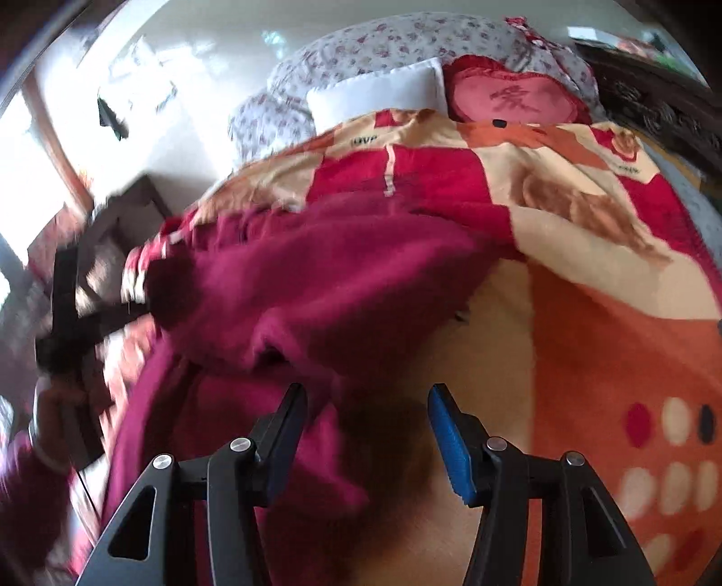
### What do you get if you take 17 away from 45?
28

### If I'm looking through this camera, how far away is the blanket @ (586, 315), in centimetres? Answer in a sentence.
From where the picture was taken, the blanket @ (586, 315) is about 15.5 centimeters away.

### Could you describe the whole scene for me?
A bed with a colourful patterned cover fills most of the view, with a crumpled dark pink cloth lying over its near edge and pillows at the far end. Black gripper fingers show at the bottom of the photo, and at the left a hand holds another black device. A bright window area is visible on the far left.

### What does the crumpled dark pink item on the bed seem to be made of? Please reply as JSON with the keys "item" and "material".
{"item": "crumpled dark pink item", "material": "soft fabric"}

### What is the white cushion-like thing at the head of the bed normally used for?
Resting your head on

